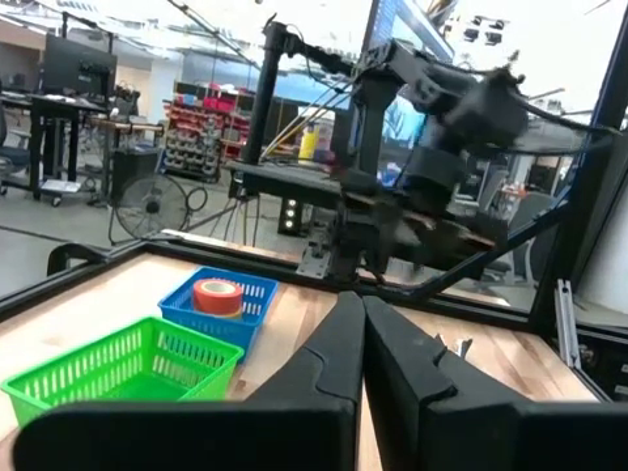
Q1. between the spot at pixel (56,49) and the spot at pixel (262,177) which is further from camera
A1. the spot at pixel (56,49)

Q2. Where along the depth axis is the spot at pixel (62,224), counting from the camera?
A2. approximately 3.07m

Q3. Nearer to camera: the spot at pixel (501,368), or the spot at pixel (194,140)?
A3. the spot at pixel (501,368)

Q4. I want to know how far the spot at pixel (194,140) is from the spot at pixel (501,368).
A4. approximately 4.00m

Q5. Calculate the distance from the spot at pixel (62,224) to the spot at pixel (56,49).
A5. approximately 1.29m

